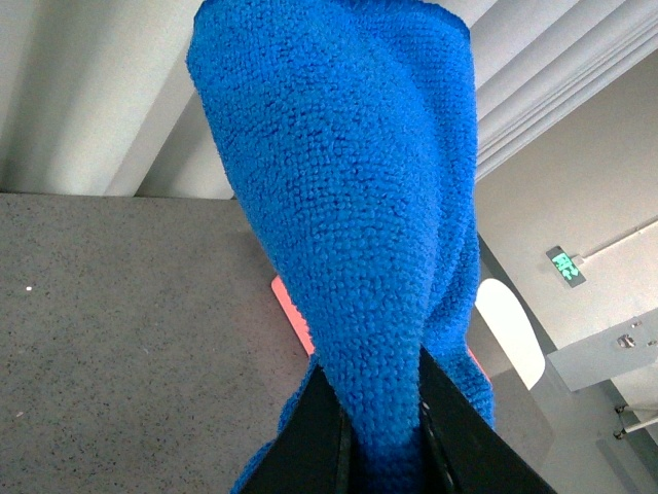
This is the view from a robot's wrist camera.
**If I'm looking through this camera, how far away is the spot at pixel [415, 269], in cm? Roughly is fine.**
8 centimeters

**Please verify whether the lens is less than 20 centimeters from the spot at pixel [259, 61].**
yes

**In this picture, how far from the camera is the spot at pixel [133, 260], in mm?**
489 millimeters

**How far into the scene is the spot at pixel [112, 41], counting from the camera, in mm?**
361 millimeters

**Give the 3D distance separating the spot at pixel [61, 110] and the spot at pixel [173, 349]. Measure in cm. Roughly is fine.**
28 centimeters

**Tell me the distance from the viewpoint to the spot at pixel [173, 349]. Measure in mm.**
457 millimeters

